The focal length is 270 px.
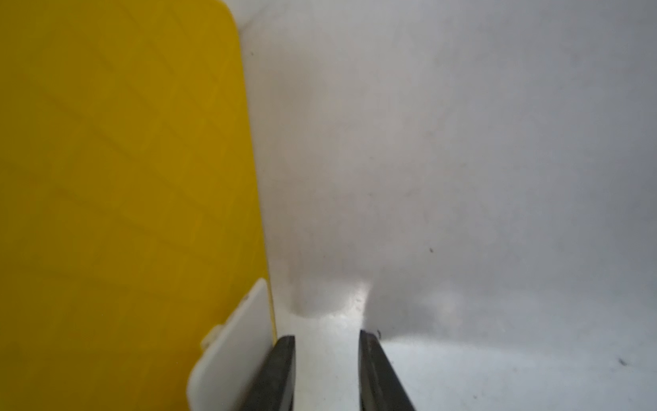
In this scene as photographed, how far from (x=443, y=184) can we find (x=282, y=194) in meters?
0.051

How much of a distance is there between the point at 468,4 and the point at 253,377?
107 millimetres

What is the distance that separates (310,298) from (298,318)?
0.011 metres

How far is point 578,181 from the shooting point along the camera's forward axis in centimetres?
6.9

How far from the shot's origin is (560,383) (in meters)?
0.087

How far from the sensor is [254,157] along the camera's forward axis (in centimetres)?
8.9

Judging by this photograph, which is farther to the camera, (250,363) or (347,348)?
(347,348)

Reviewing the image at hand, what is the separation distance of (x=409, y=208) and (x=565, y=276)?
0.152ft

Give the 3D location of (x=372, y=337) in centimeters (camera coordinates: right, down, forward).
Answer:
(1.5, 4.1, 9.2)

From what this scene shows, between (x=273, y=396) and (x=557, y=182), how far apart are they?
90 millimetres

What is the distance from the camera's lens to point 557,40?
0.061 meters

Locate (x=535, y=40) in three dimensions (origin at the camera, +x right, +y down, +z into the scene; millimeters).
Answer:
(49, -36, 62)

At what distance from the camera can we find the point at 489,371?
0.092 meters

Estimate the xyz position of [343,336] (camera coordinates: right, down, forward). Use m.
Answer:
(0.006, 0.046, 0.103)

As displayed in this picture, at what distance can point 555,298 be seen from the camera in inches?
3.12

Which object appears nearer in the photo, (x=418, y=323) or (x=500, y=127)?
(x=500, y=127)

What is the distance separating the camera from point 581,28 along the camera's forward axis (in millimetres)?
60

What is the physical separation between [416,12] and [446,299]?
7.8 centimetres

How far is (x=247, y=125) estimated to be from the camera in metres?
0.085

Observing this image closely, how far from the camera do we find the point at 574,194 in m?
0.070

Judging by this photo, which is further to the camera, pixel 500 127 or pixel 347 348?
pixel 347 348
